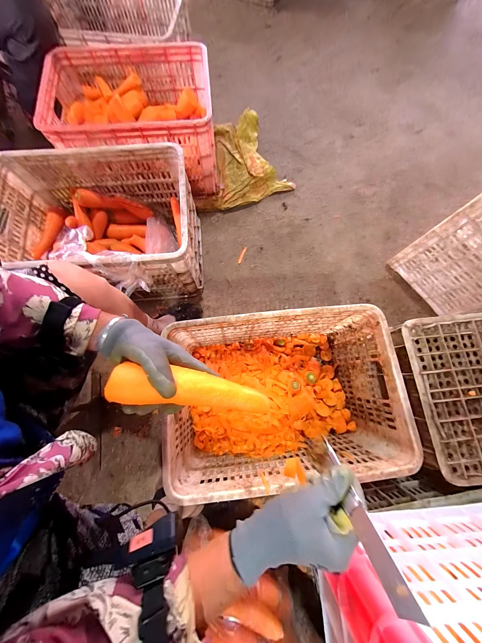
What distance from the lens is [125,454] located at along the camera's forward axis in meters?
0.666

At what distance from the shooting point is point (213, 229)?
0.856 m

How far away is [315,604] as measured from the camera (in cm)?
56.8

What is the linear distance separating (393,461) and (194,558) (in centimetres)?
43.3

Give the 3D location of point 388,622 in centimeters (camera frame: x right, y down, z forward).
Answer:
(16.7, 34.0, 24.7)

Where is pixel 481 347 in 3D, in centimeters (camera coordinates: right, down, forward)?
(54.8, 5.9, 49.7)

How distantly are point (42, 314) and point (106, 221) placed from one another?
608 mm

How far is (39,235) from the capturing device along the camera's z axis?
27.40 inches

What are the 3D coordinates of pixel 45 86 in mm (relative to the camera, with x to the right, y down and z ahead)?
(-596, -717, 665)

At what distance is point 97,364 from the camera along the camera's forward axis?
0.725 meters

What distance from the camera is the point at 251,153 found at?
0.880 metres

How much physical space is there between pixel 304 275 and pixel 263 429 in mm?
554

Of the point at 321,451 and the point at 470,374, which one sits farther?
the point at 470,374

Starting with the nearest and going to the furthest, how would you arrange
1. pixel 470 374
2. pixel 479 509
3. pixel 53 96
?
pixel 479 509, pixel 470 374, pixel 53 96

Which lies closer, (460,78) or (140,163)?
(140,163)

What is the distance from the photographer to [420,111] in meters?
1.001

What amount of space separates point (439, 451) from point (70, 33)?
1535 millimetres

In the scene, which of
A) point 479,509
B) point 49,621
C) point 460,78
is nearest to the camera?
point 49,621

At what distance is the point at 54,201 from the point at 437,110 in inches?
66.17

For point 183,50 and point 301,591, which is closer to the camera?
point 301,591

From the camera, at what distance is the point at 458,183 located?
36.80 inches

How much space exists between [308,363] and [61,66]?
4.177ft

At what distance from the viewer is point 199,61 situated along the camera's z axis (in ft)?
2.373
